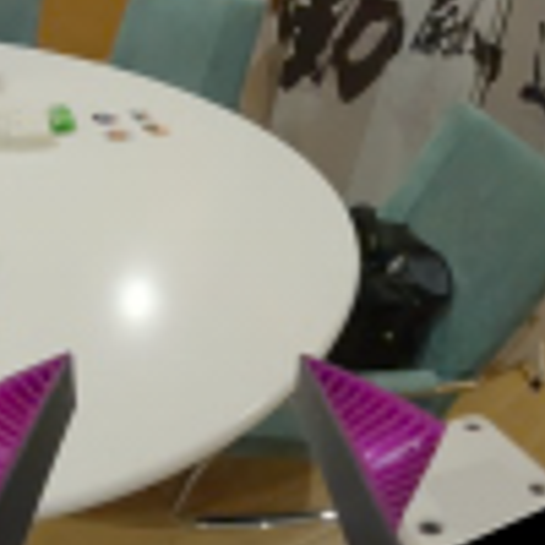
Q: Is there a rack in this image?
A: no
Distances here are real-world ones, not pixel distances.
Q: Straight-line distance, pixel (73, 73) to pixel (389, 29)? Answer in a sentence.
A: distance from pixel (73, 73) to pixel (389, 29) is roughly 113.9 cm
Q: Give a pixel on the round white table, and its distance along the optical axis in centimetres.
A: (100, 204), 65.9 cm
